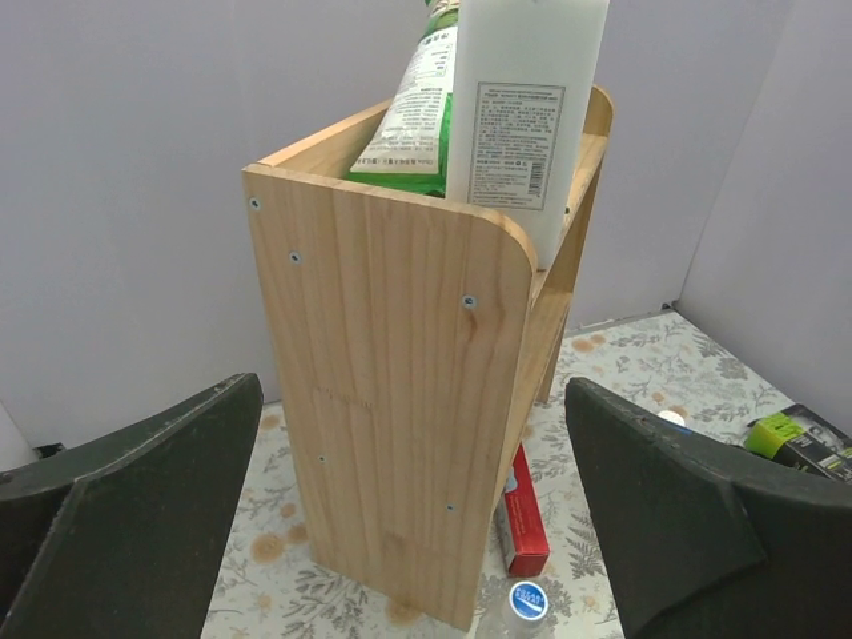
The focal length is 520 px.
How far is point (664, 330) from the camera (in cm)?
101.6
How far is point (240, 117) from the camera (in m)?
0.609
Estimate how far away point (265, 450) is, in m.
0.761
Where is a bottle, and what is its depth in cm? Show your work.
Location: (527, 52)
Edges: (452, 109), (580, 135)
Size in the image = sqrt((580 - 452)**2 + (135 - 109)**2) = 131 px
True size ~ 7.3 cm
Depth = focal length * true size / size in the image = 520 * 7.3 / 131 = 29.0 cm
